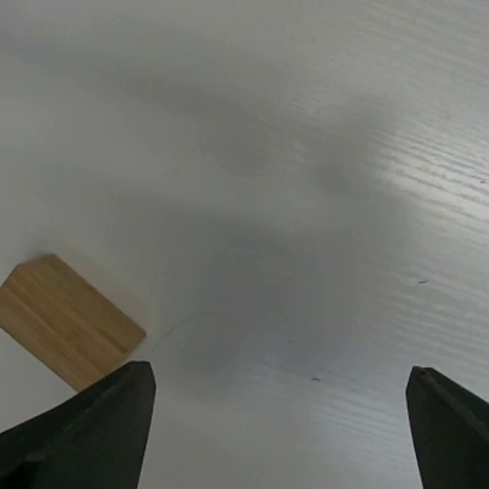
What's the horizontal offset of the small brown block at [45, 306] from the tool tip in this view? Left by 3.9 inches
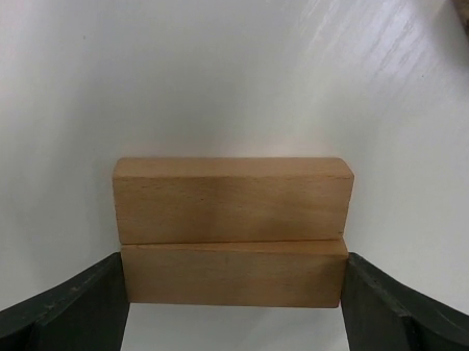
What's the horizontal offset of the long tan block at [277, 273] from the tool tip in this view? Right by 0.6 inches
